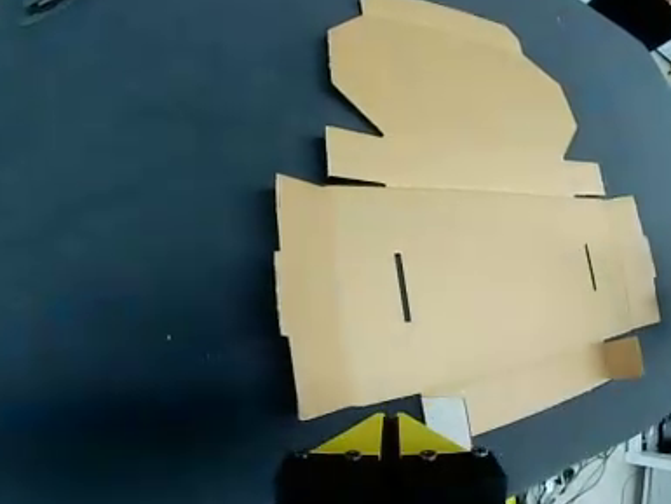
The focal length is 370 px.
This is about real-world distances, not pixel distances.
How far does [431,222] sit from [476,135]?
0.314ft

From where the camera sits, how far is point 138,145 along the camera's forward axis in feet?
0.705

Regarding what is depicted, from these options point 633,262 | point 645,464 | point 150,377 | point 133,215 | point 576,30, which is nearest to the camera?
point 150,377

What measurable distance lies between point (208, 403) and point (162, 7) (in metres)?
0.317

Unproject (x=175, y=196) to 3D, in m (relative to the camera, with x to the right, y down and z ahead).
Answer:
(-0.100, -0.036, 0.213)

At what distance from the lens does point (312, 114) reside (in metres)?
0.247

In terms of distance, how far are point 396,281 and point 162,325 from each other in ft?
0.475

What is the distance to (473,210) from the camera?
25.6 cm

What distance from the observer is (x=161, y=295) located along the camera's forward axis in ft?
0.647

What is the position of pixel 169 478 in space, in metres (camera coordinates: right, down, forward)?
(-0.103, 0.127, 0.170)

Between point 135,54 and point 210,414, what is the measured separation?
0.266m

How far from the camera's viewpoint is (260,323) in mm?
206

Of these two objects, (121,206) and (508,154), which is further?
(508,154)

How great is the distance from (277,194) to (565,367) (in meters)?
0.250

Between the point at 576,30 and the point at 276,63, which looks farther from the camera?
the point at 576,30

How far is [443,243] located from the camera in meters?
0.243

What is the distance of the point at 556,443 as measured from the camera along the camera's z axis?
225mm

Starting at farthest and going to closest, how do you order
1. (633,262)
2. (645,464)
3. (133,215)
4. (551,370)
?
1. (645,464)
2. (633,262)
3. (551,370)
4. (133,215)

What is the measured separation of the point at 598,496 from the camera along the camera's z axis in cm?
101.0

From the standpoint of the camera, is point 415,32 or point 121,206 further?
point 415,32

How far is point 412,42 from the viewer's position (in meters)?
0.287

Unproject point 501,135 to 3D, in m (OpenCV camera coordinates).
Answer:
(0.138, -0.104, 0.282)

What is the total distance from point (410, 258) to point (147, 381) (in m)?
0.180
